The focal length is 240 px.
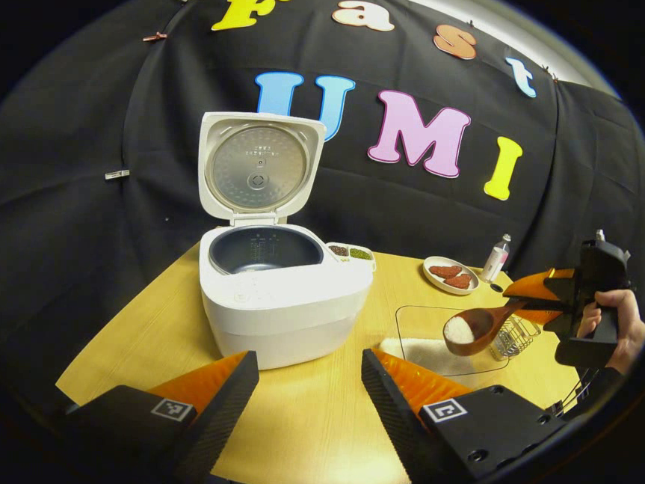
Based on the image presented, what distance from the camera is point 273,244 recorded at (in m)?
0.517

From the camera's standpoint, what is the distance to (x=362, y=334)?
449mm

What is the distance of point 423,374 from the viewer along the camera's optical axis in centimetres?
10.2

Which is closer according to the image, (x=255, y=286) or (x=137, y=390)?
(x=137, y=390)

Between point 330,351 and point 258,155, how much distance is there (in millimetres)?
424

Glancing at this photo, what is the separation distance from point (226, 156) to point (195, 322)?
0.369 metres

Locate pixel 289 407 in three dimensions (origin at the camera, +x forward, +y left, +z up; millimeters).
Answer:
(270, 43, -275)

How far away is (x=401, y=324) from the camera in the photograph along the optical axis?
483 millimetres

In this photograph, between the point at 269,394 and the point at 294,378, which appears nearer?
the point at 269,394

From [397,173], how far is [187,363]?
815 mm

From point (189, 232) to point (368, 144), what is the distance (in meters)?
0.751

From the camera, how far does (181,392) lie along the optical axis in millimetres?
76

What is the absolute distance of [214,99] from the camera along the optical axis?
2.045 ft

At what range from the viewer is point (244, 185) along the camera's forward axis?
0.453m

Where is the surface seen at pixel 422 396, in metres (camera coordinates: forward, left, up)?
(0.080, -0.047, -0.079)

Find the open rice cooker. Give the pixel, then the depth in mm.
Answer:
(280, 290), 267 mm

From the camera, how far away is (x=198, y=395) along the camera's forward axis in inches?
3.05

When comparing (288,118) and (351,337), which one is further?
(351,337)

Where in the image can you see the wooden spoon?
[476, 330]
